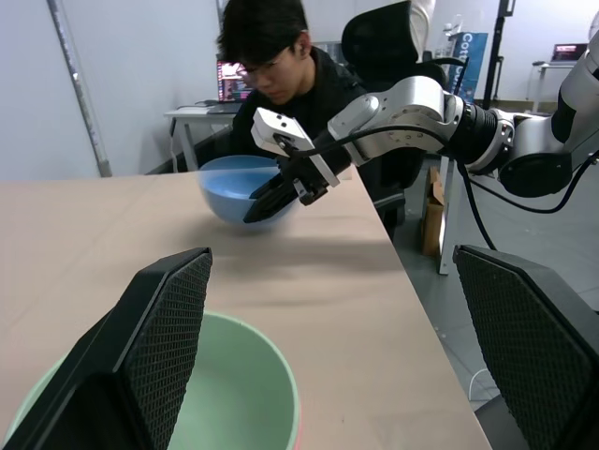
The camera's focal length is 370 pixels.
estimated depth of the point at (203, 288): 97mm
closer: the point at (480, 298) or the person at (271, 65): the point at (480, 298)
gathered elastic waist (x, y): no gathered elastic waist in this image
